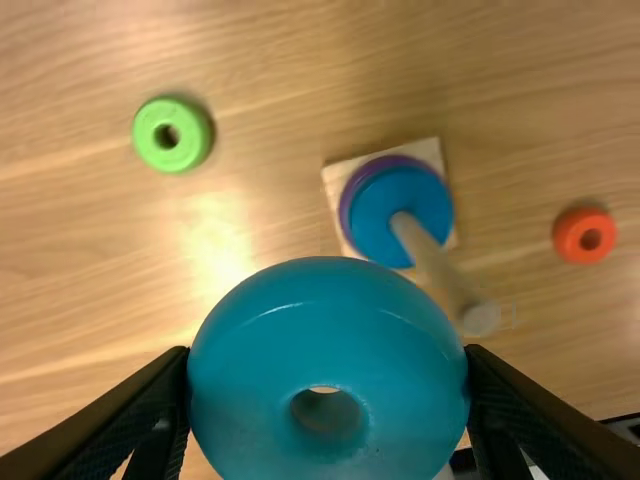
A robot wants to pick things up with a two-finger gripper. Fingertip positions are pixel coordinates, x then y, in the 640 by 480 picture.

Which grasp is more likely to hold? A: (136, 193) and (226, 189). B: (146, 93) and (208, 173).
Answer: B

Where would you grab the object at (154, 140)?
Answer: [[167, 83], [185, 184]]

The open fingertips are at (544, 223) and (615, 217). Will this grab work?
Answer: Yes

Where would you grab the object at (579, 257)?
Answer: [[556, 268], [600, 195]]

